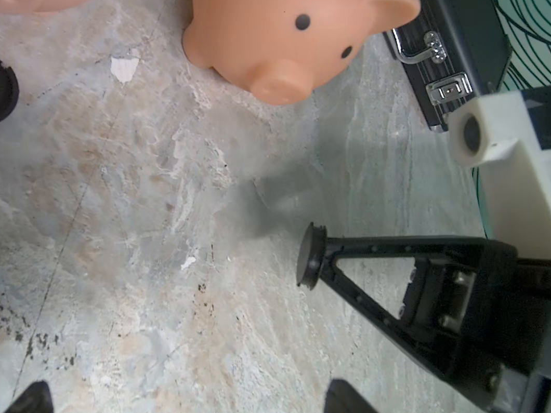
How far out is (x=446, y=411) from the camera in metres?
0.423

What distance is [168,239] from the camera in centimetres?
19.6

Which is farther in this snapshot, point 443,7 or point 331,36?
point 443,7

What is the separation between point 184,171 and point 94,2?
10.5 centimetres

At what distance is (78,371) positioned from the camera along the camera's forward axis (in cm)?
14.9

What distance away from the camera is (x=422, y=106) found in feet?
1.632

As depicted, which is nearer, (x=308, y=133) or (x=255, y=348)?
(x=255, y=348)

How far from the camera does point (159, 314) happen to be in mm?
185

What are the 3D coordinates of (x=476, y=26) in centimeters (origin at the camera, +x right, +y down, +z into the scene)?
(23.3, -20.6, 49.4)

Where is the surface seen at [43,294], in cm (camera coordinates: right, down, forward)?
(-10.5, 3.9, 14.1)

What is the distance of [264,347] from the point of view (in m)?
0.241

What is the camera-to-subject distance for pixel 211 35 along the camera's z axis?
0.199 m

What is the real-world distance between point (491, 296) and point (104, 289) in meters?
0.183

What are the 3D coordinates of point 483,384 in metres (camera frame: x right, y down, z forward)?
(0.082, 0.068, 0.173)

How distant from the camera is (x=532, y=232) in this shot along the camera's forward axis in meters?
0.203

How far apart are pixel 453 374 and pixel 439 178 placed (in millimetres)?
363

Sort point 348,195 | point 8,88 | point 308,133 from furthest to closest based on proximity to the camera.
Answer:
point 348,195
point 308,133
point 8,88

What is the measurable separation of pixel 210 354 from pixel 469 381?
12.4 centimetres

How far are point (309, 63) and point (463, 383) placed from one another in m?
0.164

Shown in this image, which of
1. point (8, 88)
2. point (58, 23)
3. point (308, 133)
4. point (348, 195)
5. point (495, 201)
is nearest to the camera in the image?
point (8, 88)

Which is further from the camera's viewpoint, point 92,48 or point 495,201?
point 495,201

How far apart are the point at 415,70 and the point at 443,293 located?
34.5cm

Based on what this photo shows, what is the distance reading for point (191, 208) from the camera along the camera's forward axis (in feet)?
0.692
